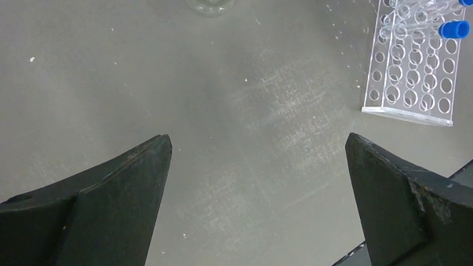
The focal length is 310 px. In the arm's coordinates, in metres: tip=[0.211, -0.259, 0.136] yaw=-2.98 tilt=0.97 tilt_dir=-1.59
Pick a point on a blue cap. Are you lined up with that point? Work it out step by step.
Blue cap: pixel (450, 30)
Spot straight below the gripper: (224, 136)
Offset right in the image ≈ 0.152 m
Offset up in the image ≈ 0.076 m
Image right, in the arm's axes = (cos(yaw), sin(yaw)) = (cos(-2.98), sin(-2.98)) = (-0.987, -0.161)
Image up, in the arm's axes = (-sin(yaw), cos(yaw)) = (0.161, -0.987)
Move = offset right · image right + offset up · image up = 0.152 · (-0.987, -0.161) + 0.076 · (0.161, -0.987) = (-0.138, -0.099) m
Goal = tip + move = (0.211, -0.259) + (-0.138, -0.099) = (0.073, -0.358) m
Distance to move = √((-0.138)² + (-0.099)²) = 0.170 m
Lined up (within 0.02 m)? 0.170 ≥ 0.02, so no
